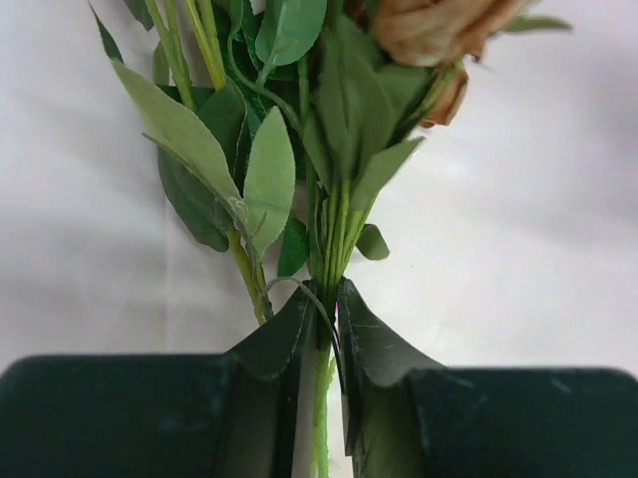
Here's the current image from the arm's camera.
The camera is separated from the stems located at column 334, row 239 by 5.3 inches.
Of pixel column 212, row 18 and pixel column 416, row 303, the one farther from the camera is pixel column 416, row 303.
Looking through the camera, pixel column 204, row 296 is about 6.1 inches away.
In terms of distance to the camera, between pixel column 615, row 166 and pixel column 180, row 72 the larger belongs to pixel column 615, row 166.
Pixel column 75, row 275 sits 5.6 inches from the camera.
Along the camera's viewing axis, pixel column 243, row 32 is 5.3 inches out.
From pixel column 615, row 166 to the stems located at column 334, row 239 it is 6.6 inches.
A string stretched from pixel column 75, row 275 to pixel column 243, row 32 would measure 4.2 inches.
